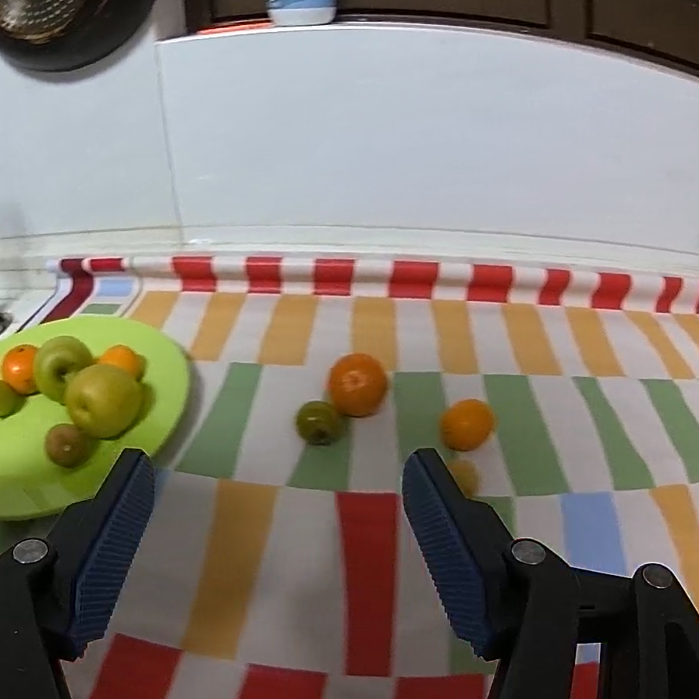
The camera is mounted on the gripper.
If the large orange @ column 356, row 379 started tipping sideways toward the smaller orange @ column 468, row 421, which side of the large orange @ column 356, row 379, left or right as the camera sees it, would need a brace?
Right.
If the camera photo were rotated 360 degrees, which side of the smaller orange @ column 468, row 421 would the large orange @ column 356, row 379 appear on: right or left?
Left.
